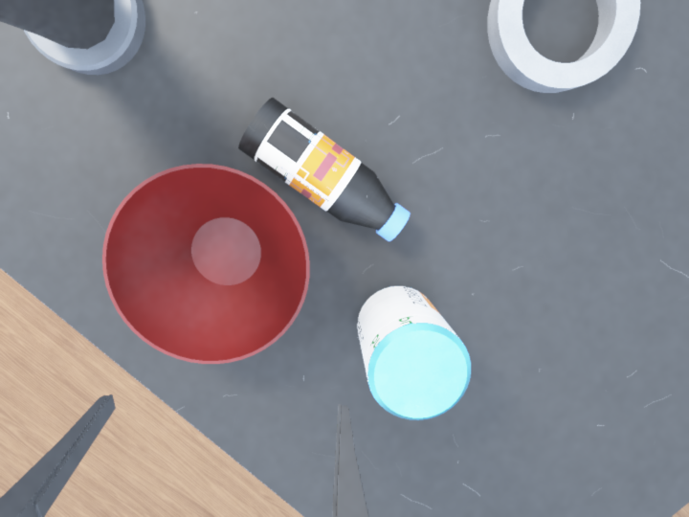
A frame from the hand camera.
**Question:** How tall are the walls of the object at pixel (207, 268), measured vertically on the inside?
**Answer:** 2.6 inches

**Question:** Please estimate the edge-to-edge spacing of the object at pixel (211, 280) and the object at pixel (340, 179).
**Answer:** 0.9 inches

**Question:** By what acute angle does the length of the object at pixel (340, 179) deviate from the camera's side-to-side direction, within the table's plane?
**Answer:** 36 degrees

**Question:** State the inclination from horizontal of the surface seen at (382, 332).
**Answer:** 89 degrees

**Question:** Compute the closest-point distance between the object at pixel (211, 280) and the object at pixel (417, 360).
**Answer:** 2.2 inches

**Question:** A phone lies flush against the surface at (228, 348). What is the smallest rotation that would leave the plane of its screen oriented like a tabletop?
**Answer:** 66 degrees

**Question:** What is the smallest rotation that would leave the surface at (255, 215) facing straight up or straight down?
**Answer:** 52 degrees

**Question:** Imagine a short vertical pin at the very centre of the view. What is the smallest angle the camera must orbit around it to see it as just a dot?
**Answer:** 11 degrees

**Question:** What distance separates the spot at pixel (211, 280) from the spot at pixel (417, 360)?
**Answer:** 7.8 inches

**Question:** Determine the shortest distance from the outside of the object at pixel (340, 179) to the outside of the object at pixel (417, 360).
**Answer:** 1.8 inches

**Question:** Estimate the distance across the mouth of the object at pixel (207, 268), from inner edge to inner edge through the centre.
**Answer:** 5.8 inches

